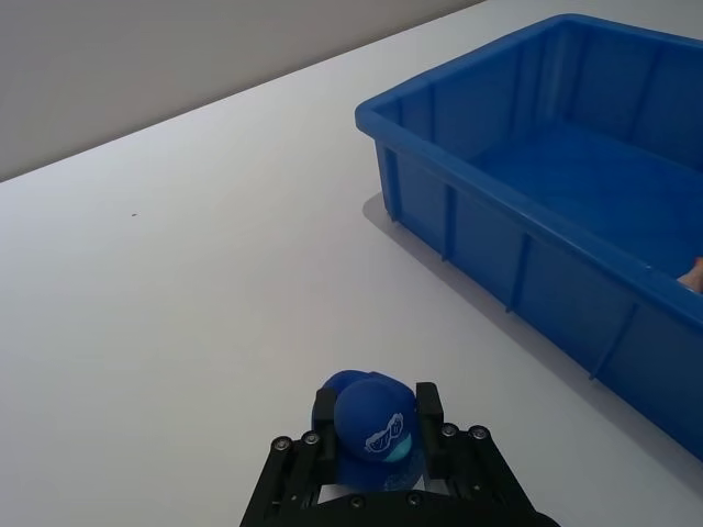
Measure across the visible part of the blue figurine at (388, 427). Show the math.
True size ≈ 3.0 cm
Opposite edges: (337, 435), (417, 424)
Size in the image = √((417 − 337)² + (435 − 424)²) = 81 px
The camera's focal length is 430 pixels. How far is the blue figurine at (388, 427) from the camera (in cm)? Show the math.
Distance = focal length × true size / size in the image = 430 × 3.0 / 81 = 15.9 cm
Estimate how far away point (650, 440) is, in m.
0.166
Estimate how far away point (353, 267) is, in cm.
25.5
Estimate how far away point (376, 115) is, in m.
0.226
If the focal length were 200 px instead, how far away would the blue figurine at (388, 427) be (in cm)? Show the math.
Distance = focal length × true size / size in the image = 200 × 3.0 / 81 = 7.4 cm
